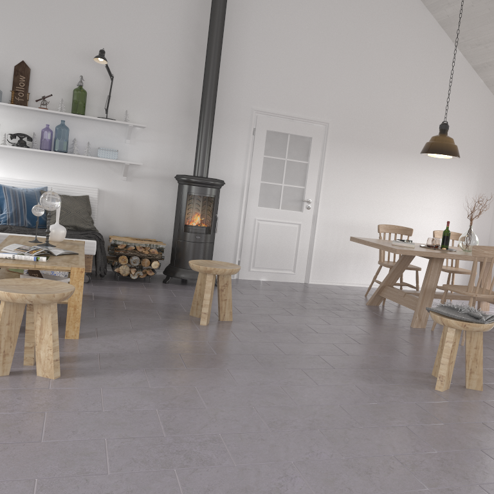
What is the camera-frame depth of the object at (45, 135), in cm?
591.7
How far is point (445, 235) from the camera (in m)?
6.00
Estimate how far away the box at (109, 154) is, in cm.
618.0
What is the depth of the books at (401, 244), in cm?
589.3
